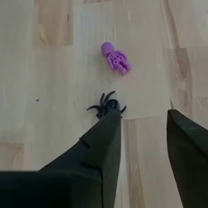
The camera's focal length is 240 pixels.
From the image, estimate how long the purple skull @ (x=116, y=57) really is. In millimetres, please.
Approx. 35 mm.
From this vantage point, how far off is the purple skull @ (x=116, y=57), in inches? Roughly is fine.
Approx. 9 in.
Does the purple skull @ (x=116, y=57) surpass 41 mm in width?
No.
